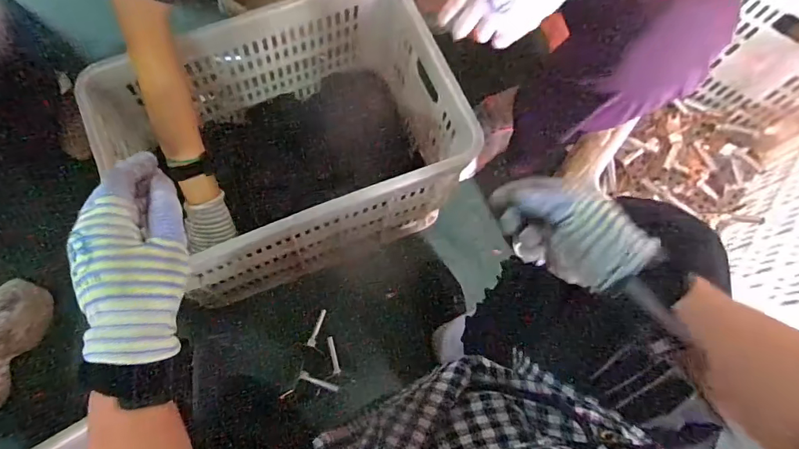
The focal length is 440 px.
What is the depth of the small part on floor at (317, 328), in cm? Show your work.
Endpoints: (326, 309), (309, 347)
True span ≈ 7.8 cm
Apparent span = √((326 − 309)² + (347 − 309)²) = 42 px
Distance = focal length × true span ÷ apparent span = 440 × 7.8 ÷ 42 = 81.7 cm
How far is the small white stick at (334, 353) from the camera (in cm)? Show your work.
Endpoints: (330, 336), (337, 375)
True span ≈ 7.5 cm
Apparent span = √((337 − 330)² + (375 − 336)²) = 40 px
Distance = focal length × true span ÷ apparent span = 440 × 7.5 ÷ 40 = 82.5 cm
